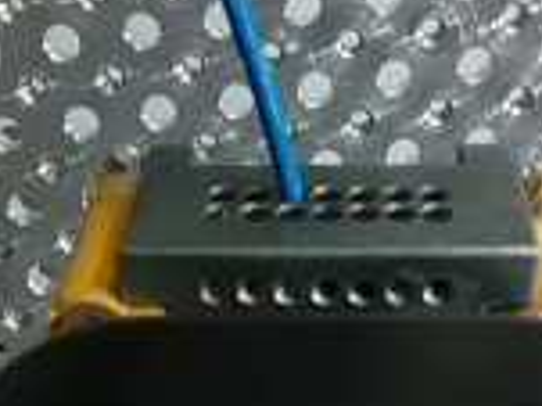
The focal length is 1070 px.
<question>Tell me the distance between the surface at 271,353 and the surface at 529,364.</question>
<answer>1.9 centimeters</answer>
<question>I want to know how far the connector near 332,228 is from the camera.</question>
<answer>11.9 centimeters</answer>
<question>How much distance separates the camera from the surface at 364,95?</question>
<answer>27.4 centimeters</answer>
<question>How far back from the lens is the surface at 403,138?</question>
<answer>27.8 centimeters</answer>
<question>Checking: how far is the connector near 332,228 from the surface at 457,98?</question>
<answer>16.2 centimeters</answer>
